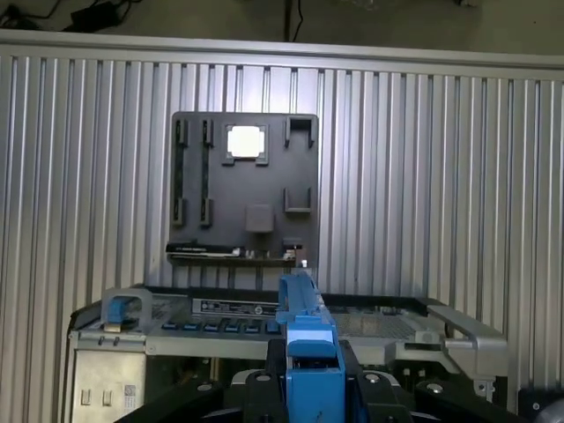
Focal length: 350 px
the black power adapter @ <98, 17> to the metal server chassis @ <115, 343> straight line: 141.6 centimetres
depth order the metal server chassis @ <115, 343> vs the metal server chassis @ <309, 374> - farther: the metal server chassis @ <115, 343>
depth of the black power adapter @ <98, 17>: 129.8 centimetres
